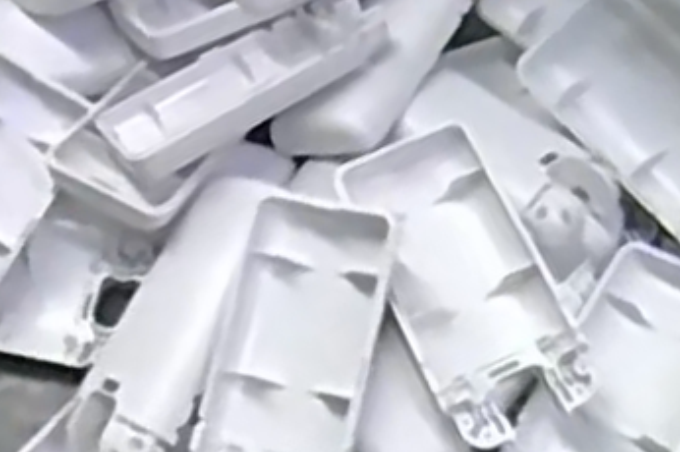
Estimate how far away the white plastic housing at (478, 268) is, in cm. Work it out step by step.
Opposite edges: (371, 153), (513, 435)
Physical span ≈ 9.4 cm
Span in pixels = √((513 − 371)² + (435 − 153)²) = 316 px
Focal length ≈ 1280 px
Distance = focal length × physical span ÷ span in pixels = 1280 × 9.4 ÷ 316 = 38.1 cm
